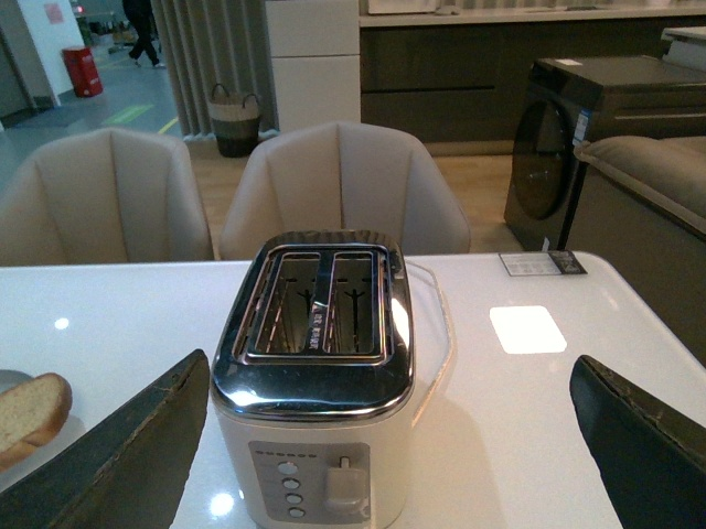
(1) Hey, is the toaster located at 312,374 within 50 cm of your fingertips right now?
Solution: Yes
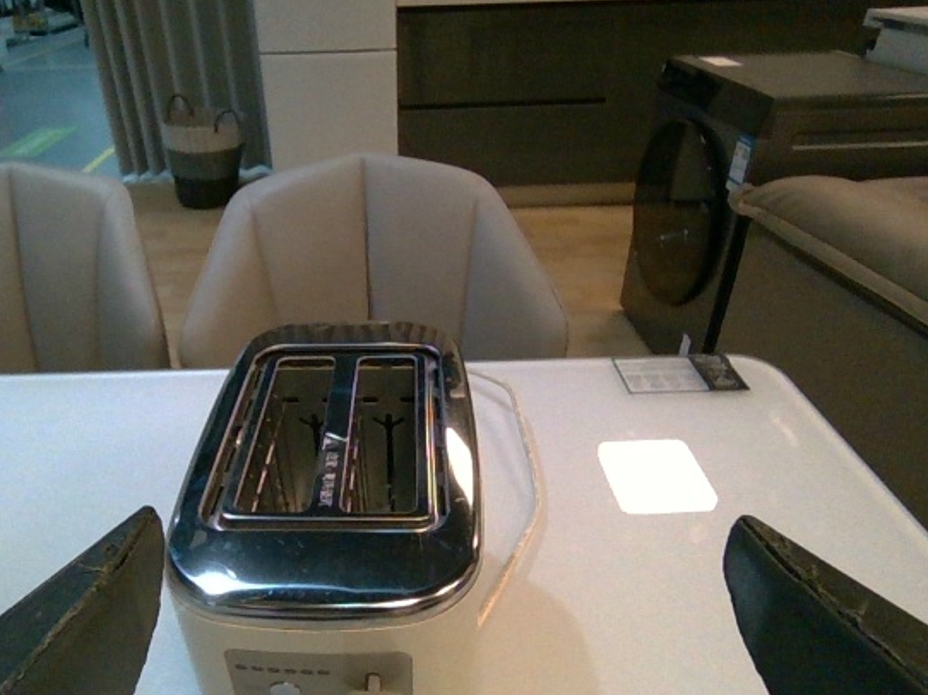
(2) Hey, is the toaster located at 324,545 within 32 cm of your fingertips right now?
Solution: Yes
